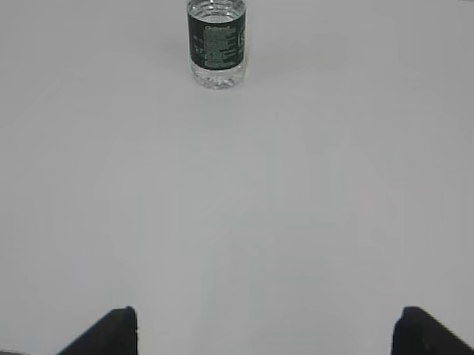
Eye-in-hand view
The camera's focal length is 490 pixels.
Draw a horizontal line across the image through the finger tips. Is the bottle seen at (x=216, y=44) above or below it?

Above.

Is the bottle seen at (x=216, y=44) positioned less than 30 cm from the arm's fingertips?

No.

